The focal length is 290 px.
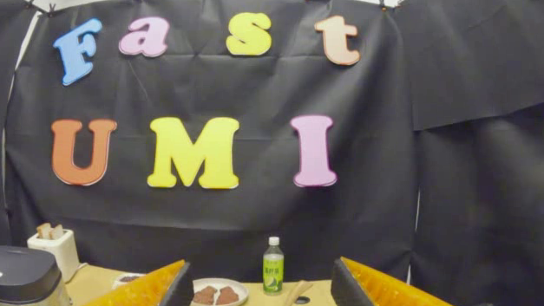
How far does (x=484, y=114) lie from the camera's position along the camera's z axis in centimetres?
72.2

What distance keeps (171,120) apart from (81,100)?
0.449m

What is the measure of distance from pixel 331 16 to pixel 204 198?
1.116 m

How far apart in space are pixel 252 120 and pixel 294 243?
57.6 cm

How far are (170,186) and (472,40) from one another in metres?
1.317

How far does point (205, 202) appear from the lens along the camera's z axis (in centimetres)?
103.7

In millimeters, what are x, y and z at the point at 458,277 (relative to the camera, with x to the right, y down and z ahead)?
(691, 510, 756)

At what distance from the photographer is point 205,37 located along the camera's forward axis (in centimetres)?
112.7

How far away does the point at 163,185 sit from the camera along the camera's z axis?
1026mm

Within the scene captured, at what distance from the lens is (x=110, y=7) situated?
1070 millimetres

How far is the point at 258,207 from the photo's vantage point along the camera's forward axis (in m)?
1.050

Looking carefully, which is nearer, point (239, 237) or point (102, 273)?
point (102, 273)

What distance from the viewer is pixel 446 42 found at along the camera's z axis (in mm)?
881

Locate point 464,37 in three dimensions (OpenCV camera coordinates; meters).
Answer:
(0.732, -0.491, 0.781)

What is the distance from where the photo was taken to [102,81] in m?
1.035

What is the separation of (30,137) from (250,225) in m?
1.094

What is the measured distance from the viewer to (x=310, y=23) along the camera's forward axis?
3.875 ft

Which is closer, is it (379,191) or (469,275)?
(469,275)

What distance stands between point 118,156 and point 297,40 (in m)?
0.954

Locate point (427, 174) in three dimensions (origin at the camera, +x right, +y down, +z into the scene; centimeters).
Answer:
(63.9, 9.9, 102.3)

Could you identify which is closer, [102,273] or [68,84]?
[102,273]
